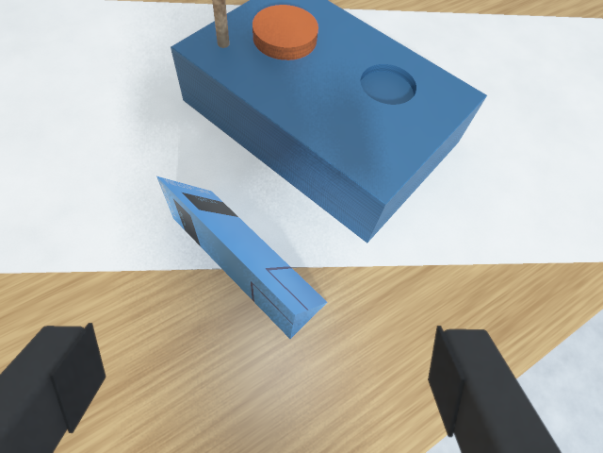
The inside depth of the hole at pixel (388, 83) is 0.2in.
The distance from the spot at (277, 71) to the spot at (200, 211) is 4.1in.
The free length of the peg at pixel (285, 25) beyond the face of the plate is 0.4in.
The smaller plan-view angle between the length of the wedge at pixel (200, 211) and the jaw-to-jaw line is 44°.
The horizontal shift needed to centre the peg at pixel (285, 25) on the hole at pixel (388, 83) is 2.9in.
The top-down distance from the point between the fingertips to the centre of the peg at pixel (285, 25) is 8.4in.
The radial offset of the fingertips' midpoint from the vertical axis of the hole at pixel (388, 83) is 7.5in.
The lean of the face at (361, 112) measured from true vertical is 90°.
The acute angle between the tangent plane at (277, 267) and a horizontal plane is 56°.
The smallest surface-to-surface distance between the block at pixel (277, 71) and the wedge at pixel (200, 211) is 1.5in.
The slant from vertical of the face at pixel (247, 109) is 1°.
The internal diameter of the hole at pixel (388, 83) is 1.4in.
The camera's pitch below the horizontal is 61°.
